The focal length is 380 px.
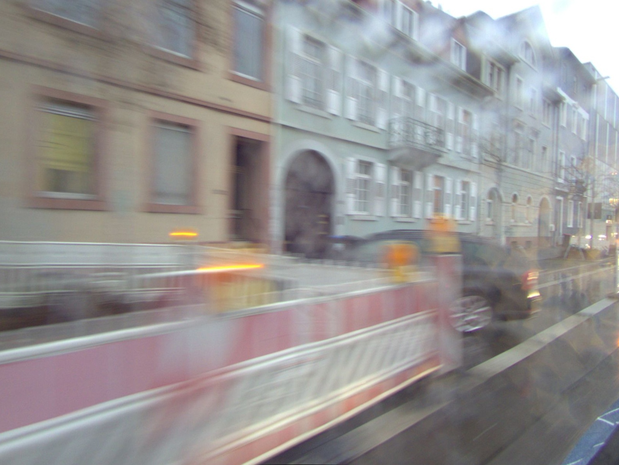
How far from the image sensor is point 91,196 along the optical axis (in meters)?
8.31

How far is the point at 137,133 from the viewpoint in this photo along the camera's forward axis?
8.78 metres

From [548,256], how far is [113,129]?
20.7 metres

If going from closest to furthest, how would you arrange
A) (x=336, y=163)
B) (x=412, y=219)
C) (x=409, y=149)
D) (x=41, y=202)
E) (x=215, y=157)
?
1. (x=41, y=202)
2. (x=215, y=157)
3. (x=336, y=163)
4. (x=409, y=149)
5. (x=412, y=219)

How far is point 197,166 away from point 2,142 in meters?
3.97

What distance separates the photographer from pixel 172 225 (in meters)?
9.42

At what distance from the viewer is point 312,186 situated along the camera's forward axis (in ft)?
42.0

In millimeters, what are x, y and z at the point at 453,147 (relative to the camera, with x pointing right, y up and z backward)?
(7050, 4005, -18859)

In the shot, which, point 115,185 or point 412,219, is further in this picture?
point 412,219

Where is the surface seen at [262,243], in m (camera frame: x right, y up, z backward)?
(-1.40, -0.32, -11.41)

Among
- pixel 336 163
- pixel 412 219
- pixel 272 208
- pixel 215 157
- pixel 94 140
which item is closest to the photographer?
pixel 94 140

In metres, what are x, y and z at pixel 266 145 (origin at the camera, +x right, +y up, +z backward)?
(-1.28, 2.47, -11.32)

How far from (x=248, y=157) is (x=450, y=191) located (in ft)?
36.5

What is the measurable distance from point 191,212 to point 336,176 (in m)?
5.60

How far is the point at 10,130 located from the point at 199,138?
392 cm

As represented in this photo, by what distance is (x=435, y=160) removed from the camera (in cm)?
1667

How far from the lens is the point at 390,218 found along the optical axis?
1556cm

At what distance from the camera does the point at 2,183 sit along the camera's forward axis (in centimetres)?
711

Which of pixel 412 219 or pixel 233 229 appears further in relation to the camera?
pixel 412 219

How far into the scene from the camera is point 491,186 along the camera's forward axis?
72.4ft

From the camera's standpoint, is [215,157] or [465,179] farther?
[465,179]

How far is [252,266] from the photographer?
11.0m

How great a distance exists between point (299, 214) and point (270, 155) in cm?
217
